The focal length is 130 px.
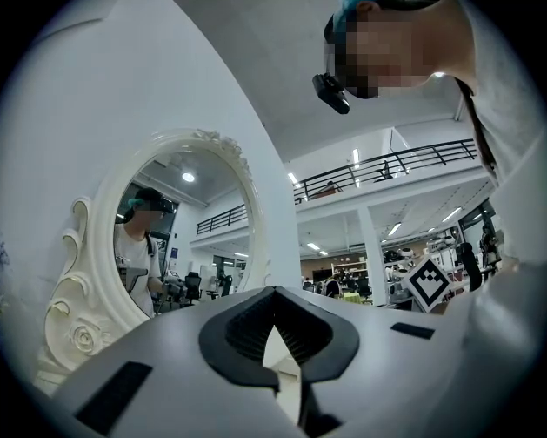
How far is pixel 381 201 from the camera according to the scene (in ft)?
7.813

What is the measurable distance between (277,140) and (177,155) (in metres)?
4.657

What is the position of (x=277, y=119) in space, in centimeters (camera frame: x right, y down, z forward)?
(14.4, -317.5, 362.1)

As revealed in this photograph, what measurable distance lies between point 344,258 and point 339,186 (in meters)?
4.754

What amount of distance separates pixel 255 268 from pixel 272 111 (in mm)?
4575

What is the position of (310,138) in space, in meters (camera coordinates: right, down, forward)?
(1.258, -2.765, 4.044)

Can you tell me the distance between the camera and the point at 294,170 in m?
5.107

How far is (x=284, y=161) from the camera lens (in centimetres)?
484.7

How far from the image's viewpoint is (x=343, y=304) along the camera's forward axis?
7.0 centimetres

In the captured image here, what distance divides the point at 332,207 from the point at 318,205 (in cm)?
34.2

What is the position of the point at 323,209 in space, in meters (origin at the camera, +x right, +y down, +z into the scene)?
(1.249, -0.240, 3.126)

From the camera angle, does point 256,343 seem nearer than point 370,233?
Yes

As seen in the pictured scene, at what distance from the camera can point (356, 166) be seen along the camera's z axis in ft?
10.653

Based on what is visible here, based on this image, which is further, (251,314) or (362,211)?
(362,211)

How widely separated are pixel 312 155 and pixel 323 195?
2.049 meters

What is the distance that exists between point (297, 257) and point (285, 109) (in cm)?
434.6

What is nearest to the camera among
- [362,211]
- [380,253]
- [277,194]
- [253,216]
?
[253,216]

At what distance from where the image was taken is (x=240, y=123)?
0.684m

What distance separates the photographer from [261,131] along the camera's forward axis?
0.990m

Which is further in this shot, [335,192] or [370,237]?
[335,192]

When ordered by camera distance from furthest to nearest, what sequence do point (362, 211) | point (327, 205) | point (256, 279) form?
point (327, 205) > point (362, 211) > point (256, 279)

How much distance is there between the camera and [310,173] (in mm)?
5158

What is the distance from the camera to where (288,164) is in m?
4.880
